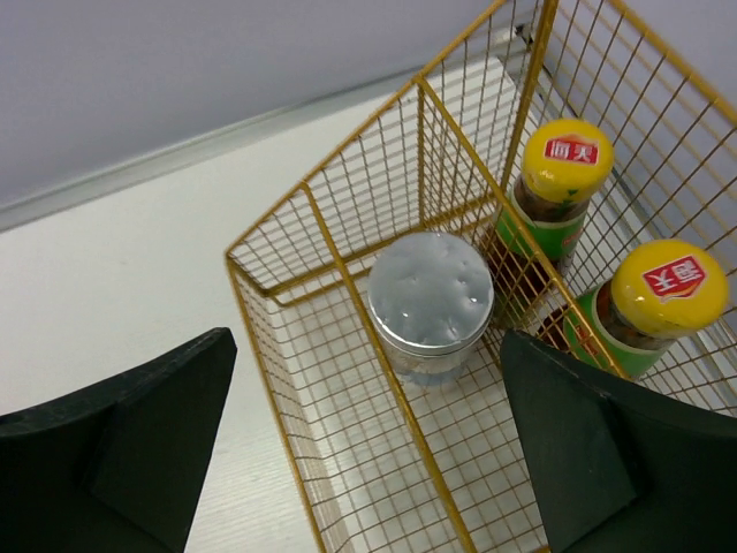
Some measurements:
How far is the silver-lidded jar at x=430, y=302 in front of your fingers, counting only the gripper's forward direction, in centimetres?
4.0
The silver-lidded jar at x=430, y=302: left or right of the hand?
right
